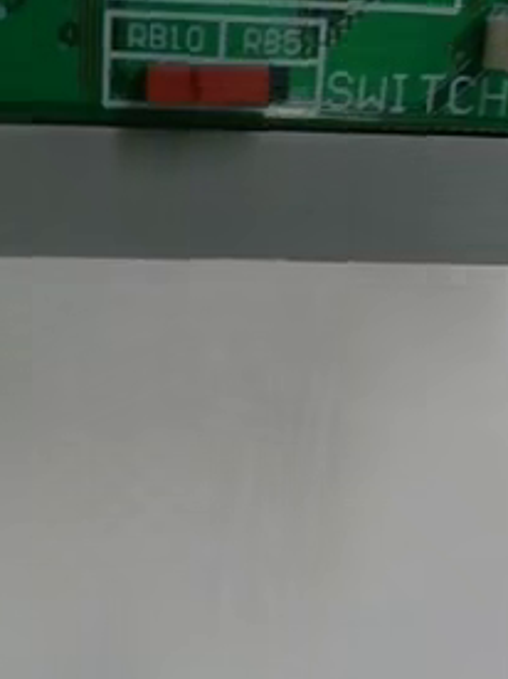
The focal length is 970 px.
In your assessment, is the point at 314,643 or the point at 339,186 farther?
the point at 314,643

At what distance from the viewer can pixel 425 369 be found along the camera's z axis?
0.25 m

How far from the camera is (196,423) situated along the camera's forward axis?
0.24m

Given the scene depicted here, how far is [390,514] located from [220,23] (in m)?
0.20

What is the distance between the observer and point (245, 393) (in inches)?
9.45

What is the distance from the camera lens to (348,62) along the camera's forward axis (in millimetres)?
73

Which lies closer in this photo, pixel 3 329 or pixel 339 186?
pixel 339 186

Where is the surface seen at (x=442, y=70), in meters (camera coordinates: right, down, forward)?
(0.014, -0.020, 0.074)

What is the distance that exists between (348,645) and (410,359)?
8.1 centimetres

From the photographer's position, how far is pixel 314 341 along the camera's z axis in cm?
23.9

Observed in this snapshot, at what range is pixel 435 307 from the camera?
242 mm

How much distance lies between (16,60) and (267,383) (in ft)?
0.58

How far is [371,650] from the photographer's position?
0.885 feet

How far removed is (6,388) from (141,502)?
1.78 inches

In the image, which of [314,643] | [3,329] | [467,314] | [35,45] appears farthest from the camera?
[314,643]

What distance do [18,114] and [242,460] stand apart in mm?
183

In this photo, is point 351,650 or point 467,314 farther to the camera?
point 351,650

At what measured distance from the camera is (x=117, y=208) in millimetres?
73

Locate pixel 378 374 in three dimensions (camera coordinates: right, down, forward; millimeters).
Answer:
(30, 8, 245)

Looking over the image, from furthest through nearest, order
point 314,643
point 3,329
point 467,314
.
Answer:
point 314,643
point 467,314
point 3,329

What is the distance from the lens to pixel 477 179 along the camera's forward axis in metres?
0.08

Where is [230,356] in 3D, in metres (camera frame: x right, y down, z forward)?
(-0.006, 0.004, 0.236)
